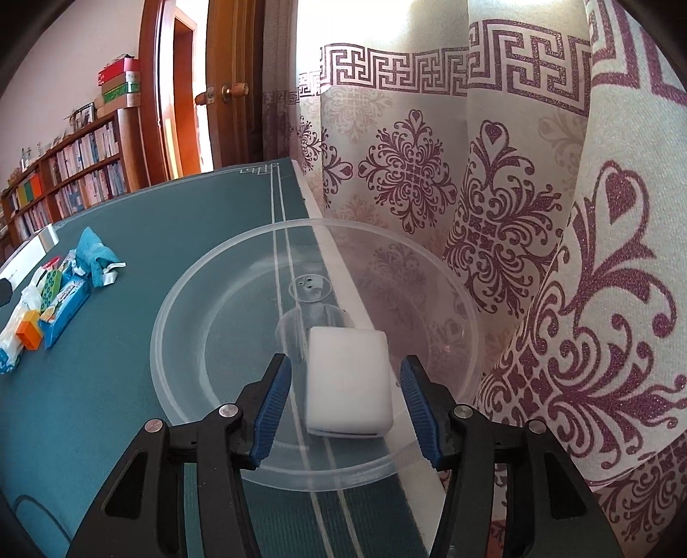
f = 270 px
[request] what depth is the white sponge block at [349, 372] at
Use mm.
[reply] From the lens, the white sponge block at [349, 372] is about 135 millimeters away.
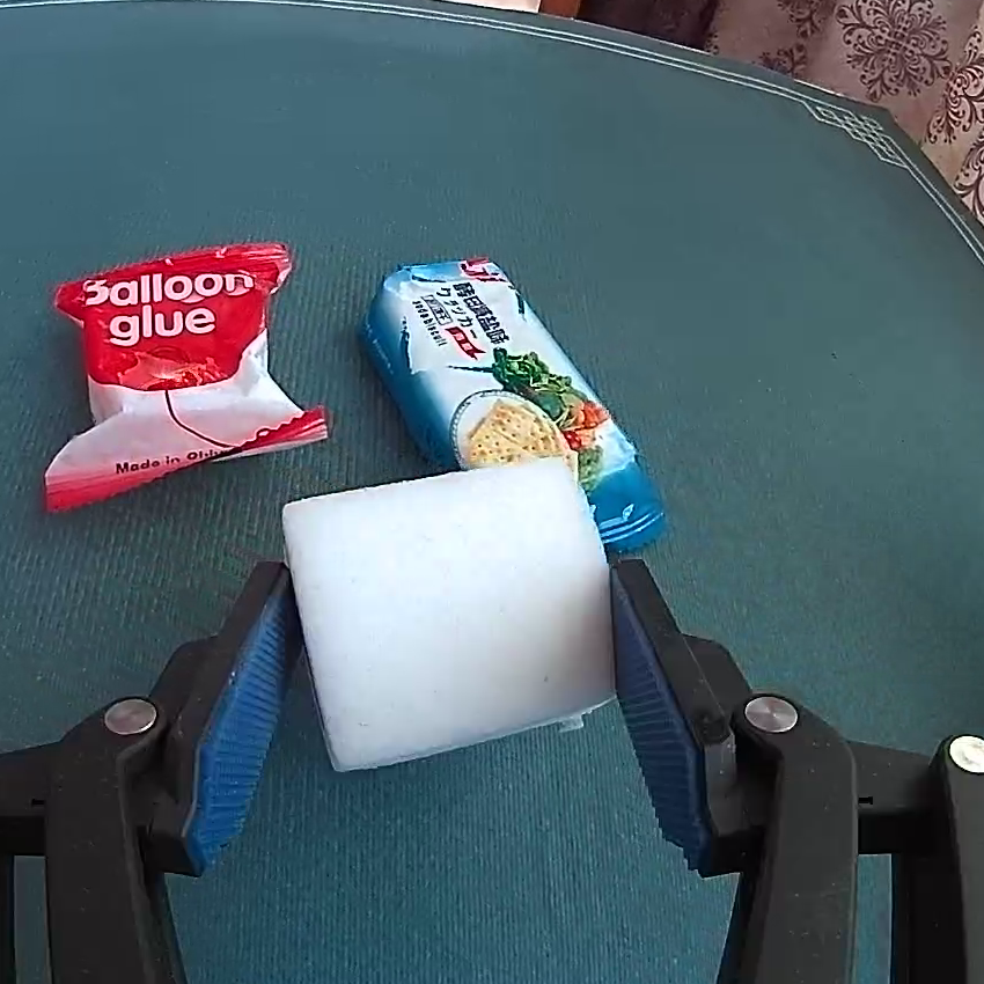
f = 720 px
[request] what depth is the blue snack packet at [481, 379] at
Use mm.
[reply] From the lens, the blue snack packet at [481, 379] is about 178 millimeters away.
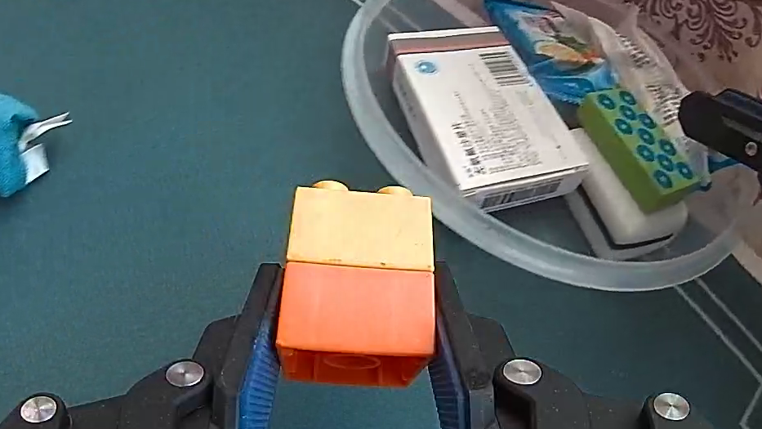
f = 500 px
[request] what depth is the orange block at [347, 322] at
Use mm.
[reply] From the lens, the orange block at [347, 322] is about 96 millimeters away.
